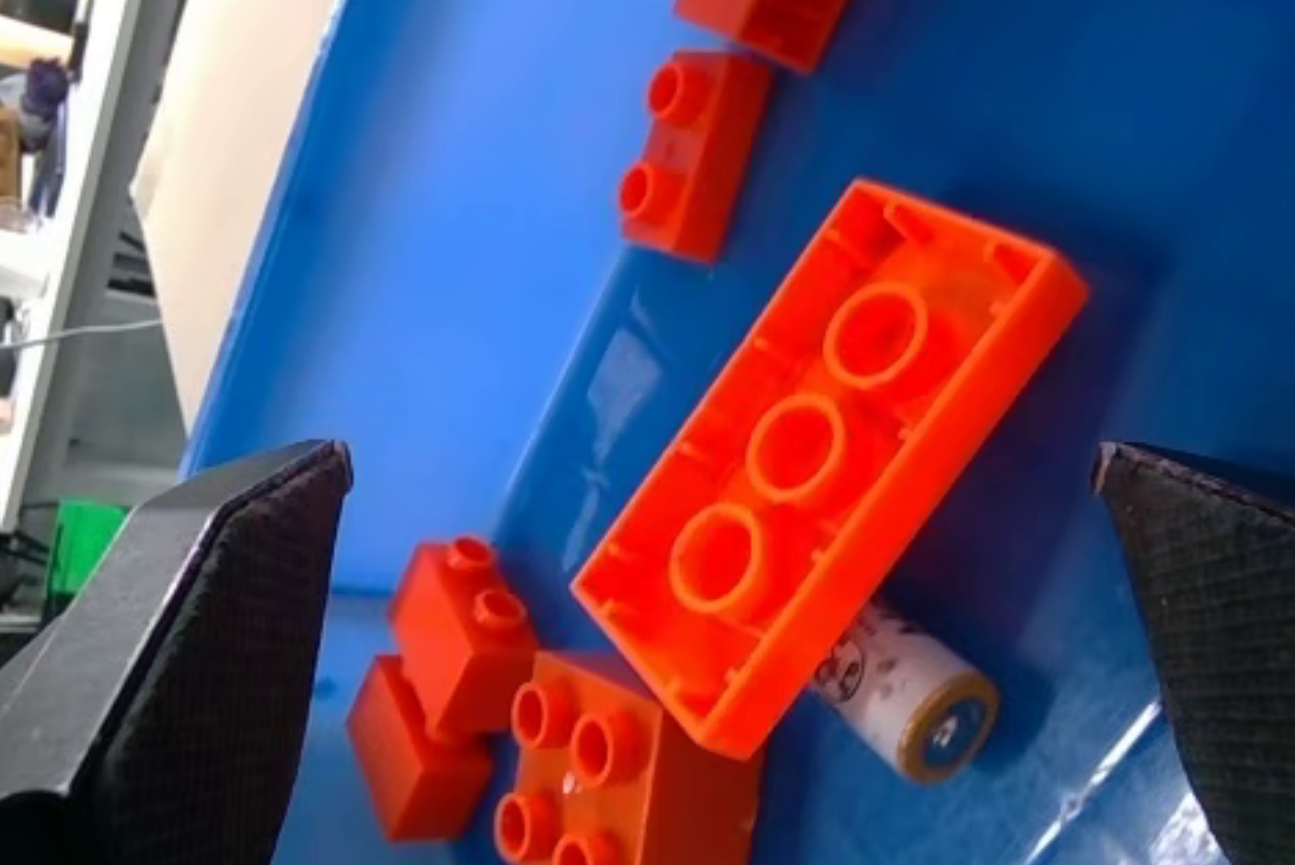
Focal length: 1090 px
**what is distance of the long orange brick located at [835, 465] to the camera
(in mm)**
Maybe 118 millimetres.

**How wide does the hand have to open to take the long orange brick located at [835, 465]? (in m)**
0.031 metres wide.

